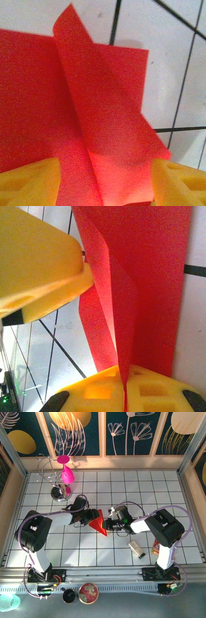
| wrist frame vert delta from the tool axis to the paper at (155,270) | up by 0.052 m |
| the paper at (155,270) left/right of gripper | right |
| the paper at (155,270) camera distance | 0.087 m |
